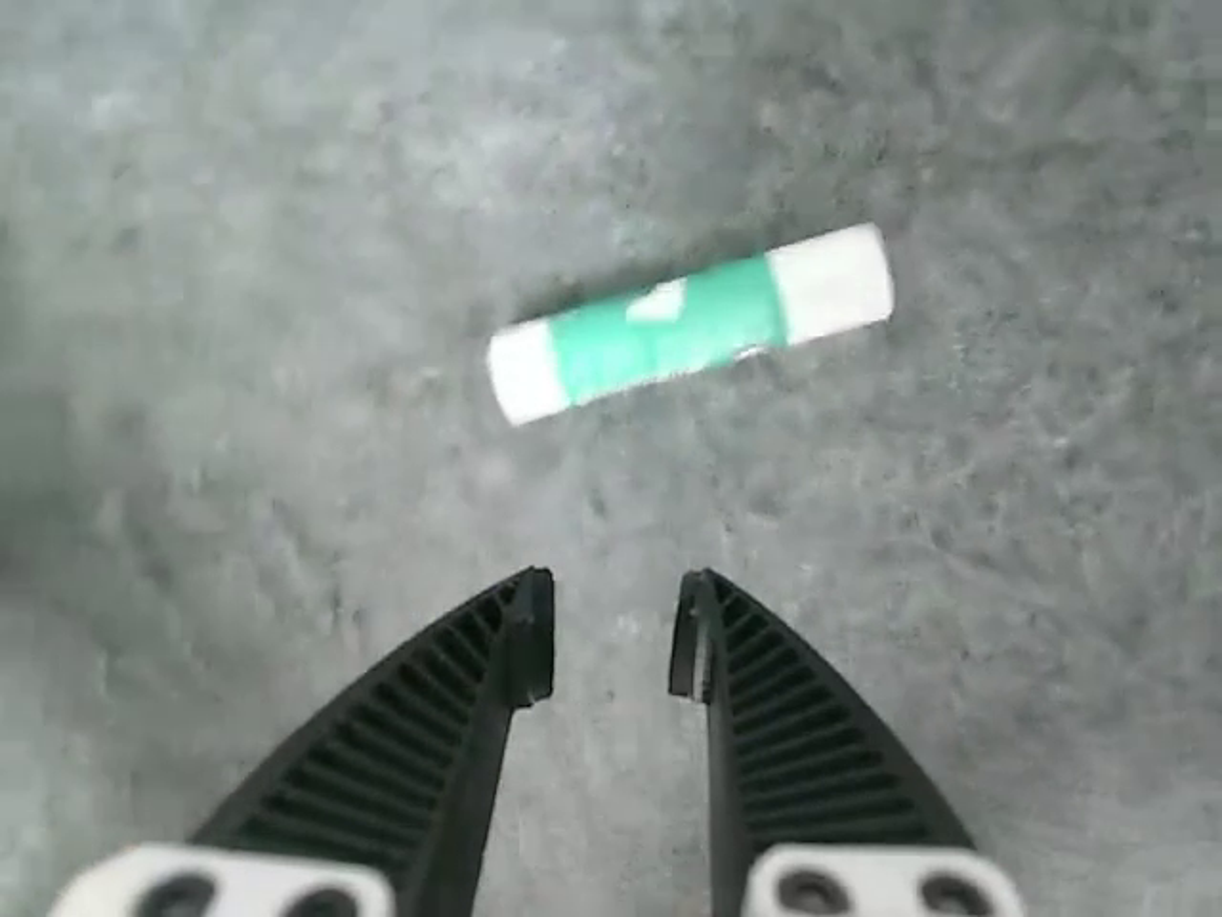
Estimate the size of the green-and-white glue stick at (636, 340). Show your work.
Actual size: about 8.4 cm
Endpoints: (493, 382), (889, 266)
Size in pixels = sqrt((889 - 493)^2 + (382 - 266)^2) = 413 px
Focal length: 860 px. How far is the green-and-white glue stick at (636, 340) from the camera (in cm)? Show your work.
Distance = focal length * actual size / size in pixels = 860 * 8.4 / 413 = 17.5 cm
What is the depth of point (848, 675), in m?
0.21
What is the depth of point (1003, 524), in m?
0.20
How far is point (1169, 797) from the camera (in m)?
0.21
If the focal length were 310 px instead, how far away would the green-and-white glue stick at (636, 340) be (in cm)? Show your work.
Distance = focal length * actual size / size in pixels = 310 * 8.4 / 413 = 6.3 cm
